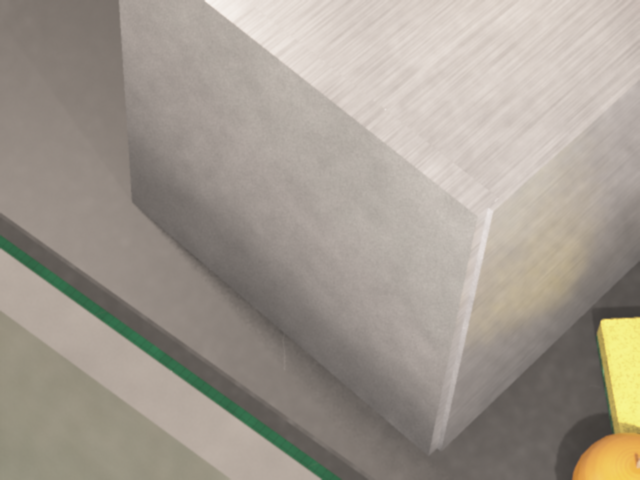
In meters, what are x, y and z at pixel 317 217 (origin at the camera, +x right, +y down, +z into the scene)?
(-0.002, -0.014, 1.177)

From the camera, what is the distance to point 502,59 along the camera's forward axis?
1.096 m

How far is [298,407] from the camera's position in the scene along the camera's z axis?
4.239ft

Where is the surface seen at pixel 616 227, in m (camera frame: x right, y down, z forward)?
(0.192, -0.008, 1.260)

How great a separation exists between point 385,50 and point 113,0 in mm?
429

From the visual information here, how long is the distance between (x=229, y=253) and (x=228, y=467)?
62.0 cm

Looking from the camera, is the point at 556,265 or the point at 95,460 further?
the point at 556,265

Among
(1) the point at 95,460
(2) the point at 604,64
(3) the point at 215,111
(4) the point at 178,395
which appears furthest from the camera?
(3) the point at 215,111

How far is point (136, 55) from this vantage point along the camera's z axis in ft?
4.000

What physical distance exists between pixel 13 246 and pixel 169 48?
3.574 feet

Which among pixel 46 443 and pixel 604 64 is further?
pixel 604 64

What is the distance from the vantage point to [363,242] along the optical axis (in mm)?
1153

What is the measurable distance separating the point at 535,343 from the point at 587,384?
5.2 centimetres

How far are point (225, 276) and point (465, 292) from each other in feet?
0.890

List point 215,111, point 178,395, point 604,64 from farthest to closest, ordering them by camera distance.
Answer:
point 215,111
point 604,64
point 178,395

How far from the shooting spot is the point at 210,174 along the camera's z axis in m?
1.250

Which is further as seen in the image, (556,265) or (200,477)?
(556,265)

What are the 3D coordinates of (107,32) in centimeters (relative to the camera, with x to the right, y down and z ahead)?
(-15.9, -15.5, 145.5)

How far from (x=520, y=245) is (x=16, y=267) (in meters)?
0.450

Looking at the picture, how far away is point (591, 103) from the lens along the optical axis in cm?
108.2

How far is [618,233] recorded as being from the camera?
127.4 centimetres

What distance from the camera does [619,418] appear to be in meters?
1.272

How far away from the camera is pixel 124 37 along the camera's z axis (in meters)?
1.215
